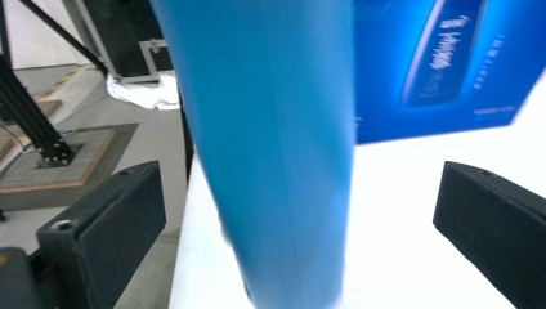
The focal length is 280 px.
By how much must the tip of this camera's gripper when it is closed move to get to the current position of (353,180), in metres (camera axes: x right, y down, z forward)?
(0.074, 0.021, 0.175)

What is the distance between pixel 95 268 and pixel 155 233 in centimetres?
2.8

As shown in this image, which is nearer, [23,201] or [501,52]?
[501,52]

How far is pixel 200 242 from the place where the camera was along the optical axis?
24.6 centimetres

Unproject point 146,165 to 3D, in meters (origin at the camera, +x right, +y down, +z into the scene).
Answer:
(-0.040, 0.004, 0.088)

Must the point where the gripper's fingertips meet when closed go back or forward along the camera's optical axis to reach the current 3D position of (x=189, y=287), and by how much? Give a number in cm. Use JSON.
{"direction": "forward", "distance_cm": 10.4}

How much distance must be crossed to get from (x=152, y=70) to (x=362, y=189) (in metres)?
2.247

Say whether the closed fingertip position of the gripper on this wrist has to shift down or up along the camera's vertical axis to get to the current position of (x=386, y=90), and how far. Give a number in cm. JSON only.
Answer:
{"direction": "up", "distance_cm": 7.2}

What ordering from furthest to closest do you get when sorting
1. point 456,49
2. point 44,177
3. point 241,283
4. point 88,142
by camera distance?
point 88,142
point 44,177
point 456,49
point 241,283

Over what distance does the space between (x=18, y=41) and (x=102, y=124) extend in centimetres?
191.2

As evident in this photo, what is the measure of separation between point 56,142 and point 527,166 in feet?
6.219

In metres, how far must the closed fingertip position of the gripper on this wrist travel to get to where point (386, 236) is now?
0.165

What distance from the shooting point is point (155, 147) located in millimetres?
1573

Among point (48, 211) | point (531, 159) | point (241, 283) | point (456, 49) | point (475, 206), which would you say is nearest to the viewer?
point (475, 206)

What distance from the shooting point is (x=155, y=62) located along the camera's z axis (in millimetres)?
2136

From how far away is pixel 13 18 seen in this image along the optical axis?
8.619 feet

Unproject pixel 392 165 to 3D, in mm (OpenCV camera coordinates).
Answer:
(129, 12, 301)

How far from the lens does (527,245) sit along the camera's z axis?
64 mm

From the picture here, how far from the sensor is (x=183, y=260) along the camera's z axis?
23.3 cm

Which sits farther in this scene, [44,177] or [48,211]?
[44,177]

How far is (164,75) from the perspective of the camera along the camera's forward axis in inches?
85.33

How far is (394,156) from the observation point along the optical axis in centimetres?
31.1

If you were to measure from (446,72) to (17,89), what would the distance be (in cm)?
176.3

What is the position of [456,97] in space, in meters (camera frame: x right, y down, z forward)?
(0.199, -0.061, 0.301)

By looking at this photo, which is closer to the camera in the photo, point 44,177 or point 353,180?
point 353,180

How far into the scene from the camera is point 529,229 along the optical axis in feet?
0.207

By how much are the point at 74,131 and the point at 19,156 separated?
29.7 centimetres
